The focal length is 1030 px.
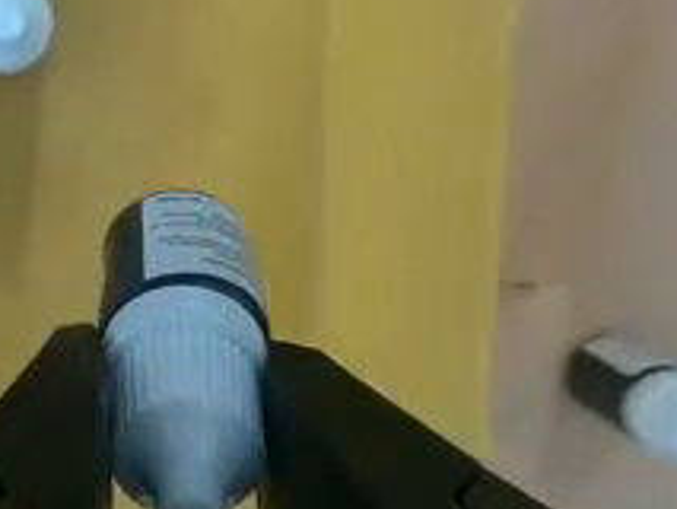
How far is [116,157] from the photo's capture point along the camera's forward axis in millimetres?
221

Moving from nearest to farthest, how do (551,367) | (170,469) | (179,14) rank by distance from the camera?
(170,469)
(179,14)
(551,367)

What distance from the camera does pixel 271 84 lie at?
0.229 meters

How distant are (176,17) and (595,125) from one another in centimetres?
10.3

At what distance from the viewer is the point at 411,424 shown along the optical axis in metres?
0.088

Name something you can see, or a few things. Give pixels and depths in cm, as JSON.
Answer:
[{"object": "small food coloring bottle", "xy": [182, 306], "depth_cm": 10.3}]

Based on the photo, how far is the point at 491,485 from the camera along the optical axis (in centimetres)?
7.8

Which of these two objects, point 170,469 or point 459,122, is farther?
point 459,122

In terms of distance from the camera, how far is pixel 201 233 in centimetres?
11.6

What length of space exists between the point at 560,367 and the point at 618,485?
0.037 metres

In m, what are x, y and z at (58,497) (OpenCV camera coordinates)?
(-0.019, 0.016, 0.067)

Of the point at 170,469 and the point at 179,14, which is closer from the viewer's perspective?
the point at 170,469

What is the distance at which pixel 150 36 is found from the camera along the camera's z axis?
0.713ft

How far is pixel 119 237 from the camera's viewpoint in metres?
0.120

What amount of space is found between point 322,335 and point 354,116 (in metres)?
0.051

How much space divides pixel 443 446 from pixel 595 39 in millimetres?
187

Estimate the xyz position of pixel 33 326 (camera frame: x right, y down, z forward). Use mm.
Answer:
(-68, 16, 223)

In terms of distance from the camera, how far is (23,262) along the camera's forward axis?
219 millimetres
